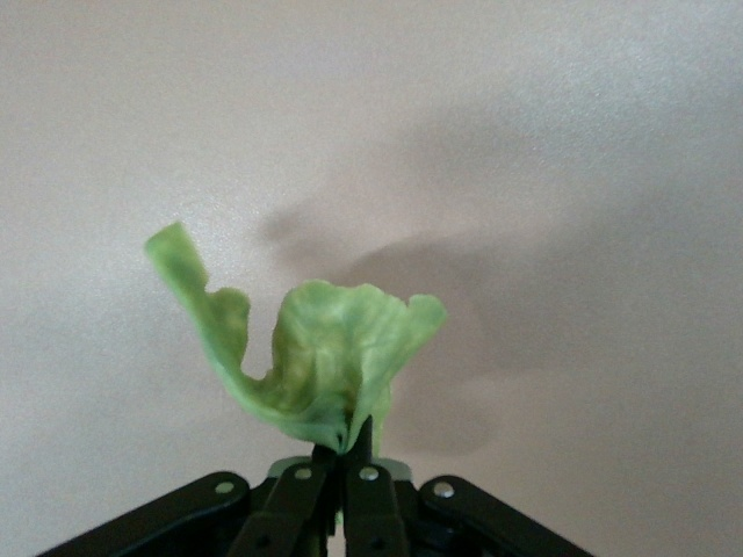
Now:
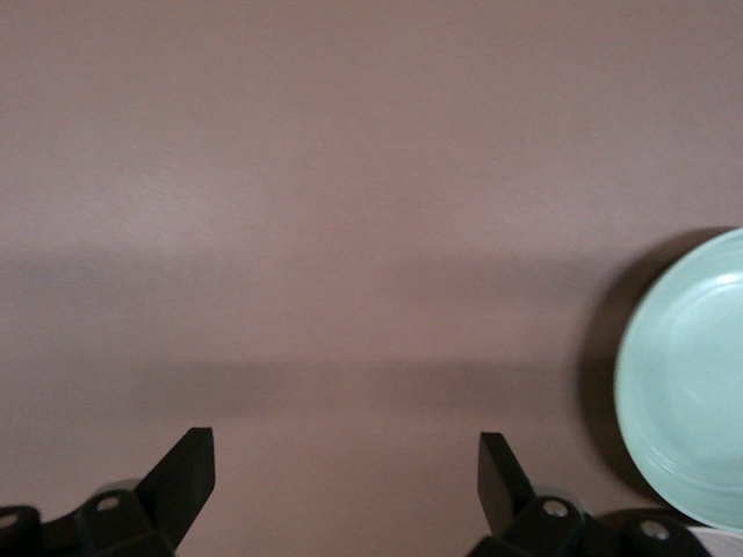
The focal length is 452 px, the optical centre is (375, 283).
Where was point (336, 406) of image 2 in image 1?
[538, 384]
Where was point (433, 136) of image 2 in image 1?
out of view
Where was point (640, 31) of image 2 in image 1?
out of view
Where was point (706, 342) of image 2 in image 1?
out of view
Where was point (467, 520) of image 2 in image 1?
out of view
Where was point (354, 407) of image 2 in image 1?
[564, 376]
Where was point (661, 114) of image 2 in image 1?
out of view
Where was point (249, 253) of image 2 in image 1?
[344, 227]
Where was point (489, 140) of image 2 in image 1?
out of view
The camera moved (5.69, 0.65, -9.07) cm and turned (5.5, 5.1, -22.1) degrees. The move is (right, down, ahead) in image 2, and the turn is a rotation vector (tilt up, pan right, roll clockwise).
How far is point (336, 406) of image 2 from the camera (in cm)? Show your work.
Match in image 1: (538, 384)
Lens distortion: small
Corrected for the turn = (538, 384) rotated by (-5.5, -5.1, 22.1) degrees = (441, 474)
Disparity in x = 441 - 336 = 105 px
Pixels from centre = 441 - 375 = 66 px
Depth = (focal length × move right - pixels from centre × move ahead) / disparity = (452 × 5.69 - 66 × (-9.07)) / 105 = (2571.88 - (-598.62)) / 105 = 3170.5 / 105 = 30.2 cm
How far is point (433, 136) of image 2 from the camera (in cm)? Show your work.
Match in image 1: out of view, so can't triangulate
Depth ≈ 28.4 cm
